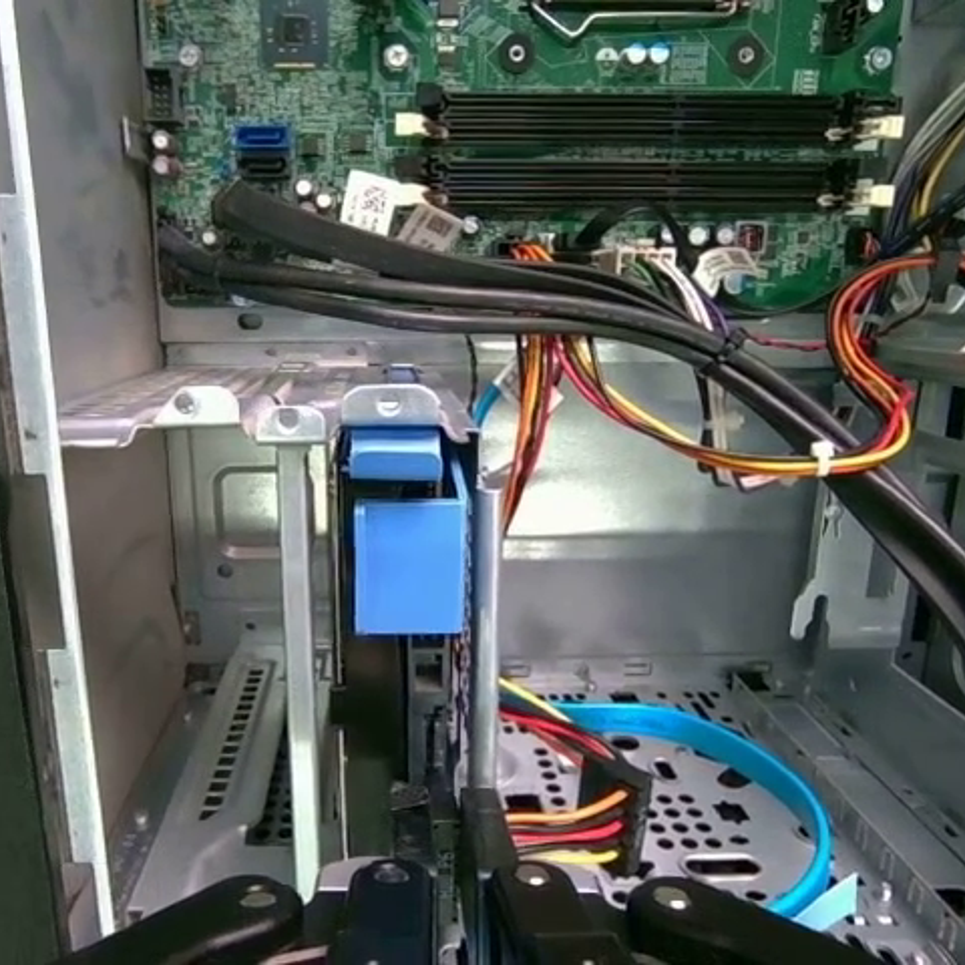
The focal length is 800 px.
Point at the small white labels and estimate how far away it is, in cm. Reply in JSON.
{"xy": [378, 200], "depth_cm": 20.0}
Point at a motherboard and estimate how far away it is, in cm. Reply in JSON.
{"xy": [636, 101], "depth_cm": 25.8}
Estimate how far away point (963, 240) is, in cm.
28.4
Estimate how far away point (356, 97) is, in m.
0.259
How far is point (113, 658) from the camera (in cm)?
22.8
